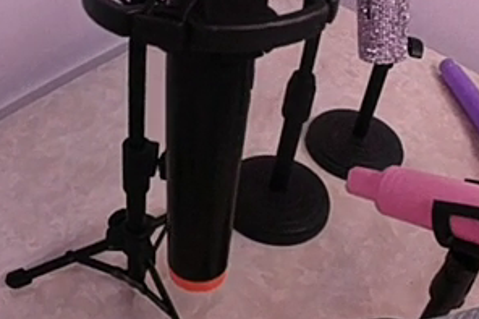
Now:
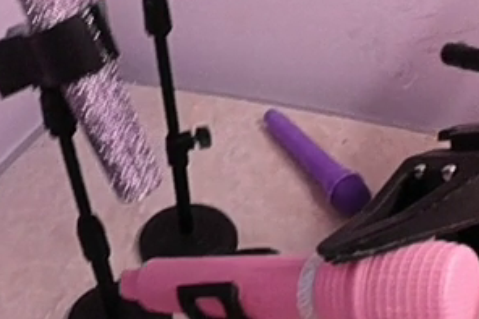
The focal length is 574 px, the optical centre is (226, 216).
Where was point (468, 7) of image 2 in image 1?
out of view
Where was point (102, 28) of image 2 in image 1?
out of view
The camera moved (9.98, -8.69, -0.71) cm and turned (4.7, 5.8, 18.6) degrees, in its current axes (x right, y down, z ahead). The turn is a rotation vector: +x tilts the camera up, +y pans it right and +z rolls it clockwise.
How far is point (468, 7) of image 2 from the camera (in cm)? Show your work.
Match in image 1: out of view, so can't triangulate
Depth by eye ≈ 73.7 cm
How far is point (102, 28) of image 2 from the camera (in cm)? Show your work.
Match in image 1: out of view, so can't triangulate
Depth by eye ≈ 35.0 cm
